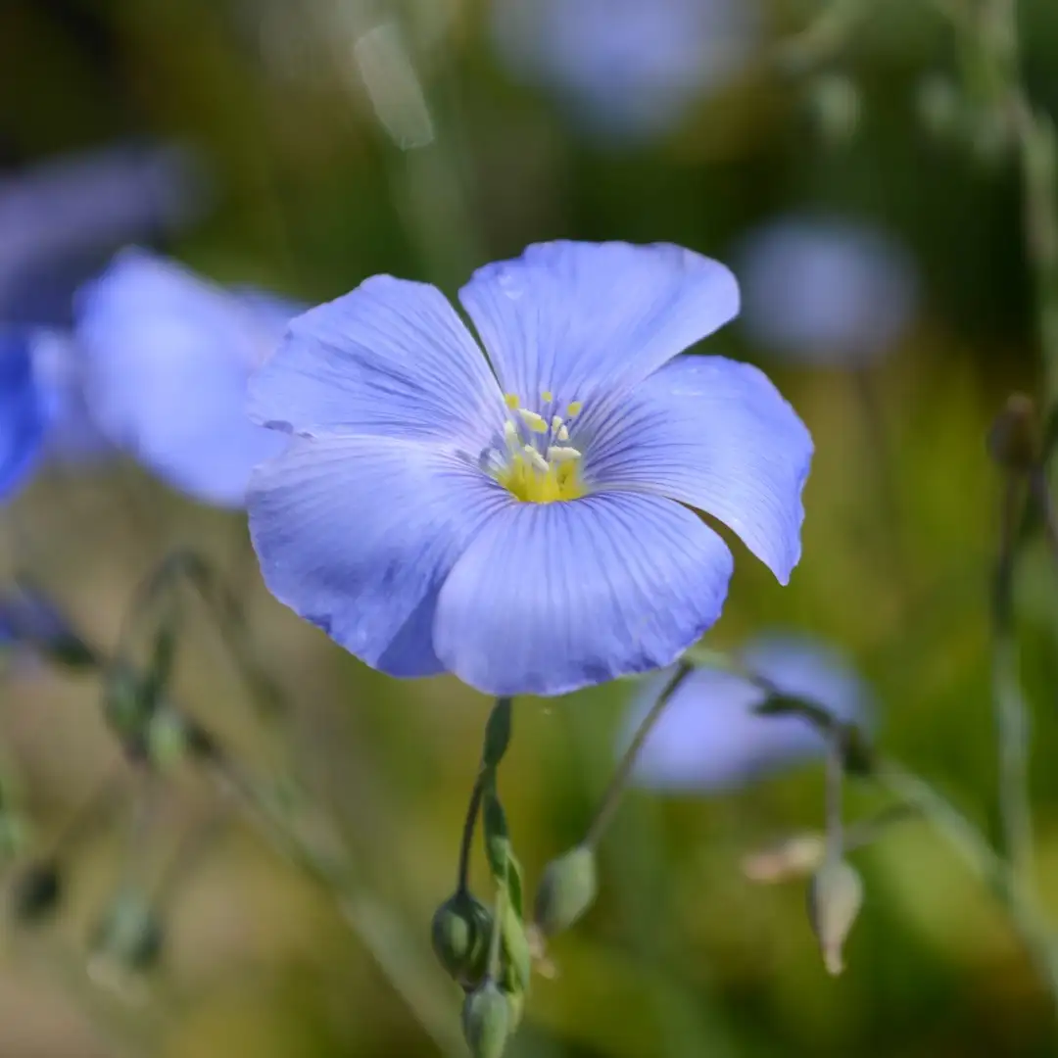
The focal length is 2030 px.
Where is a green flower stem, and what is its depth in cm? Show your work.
Location: (632, 755)
Edge pixels: (585, 846), (685, 658)
Span in the image = √((685 - 585)² + (846 - 658)²) = 213 px
Physical span ≈ 1.2 cm
Depth = focal length × physical span / span in the image = 2030 × 1.2 / 213 = 11.4 cm
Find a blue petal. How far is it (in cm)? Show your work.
Location: (580, 593)
Edge pixels: (434, 633), (730, 553)
Span in the image = √((730 - 434)² + (633 - 553)²) = 307 px
Physical span ≈ 1.6 cm
Depth = focal length × physical span / span in the image = 2030 × 1.6 / 307 = 10.6 cm
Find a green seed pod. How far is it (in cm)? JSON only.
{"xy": [834, 909], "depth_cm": 11.7}
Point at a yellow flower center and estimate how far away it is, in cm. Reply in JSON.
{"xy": [539, 453], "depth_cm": 12.4}
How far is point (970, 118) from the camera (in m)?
0.14
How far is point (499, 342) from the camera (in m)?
0.12
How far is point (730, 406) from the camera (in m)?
0.12
